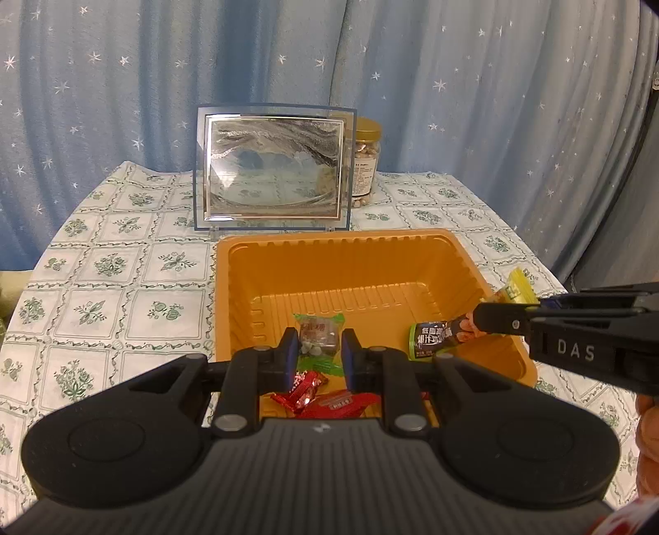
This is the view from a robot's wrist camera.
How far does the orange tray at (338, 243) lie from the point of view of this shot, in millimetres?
320
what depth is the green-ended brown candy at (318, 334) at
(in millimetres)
154
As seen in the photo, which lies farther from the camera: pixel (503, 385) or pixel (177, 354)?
pixel (177, 354)
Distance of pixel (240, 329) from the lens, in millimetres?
255
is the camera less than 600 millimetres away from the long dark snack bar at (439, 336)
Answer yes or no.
Yes.
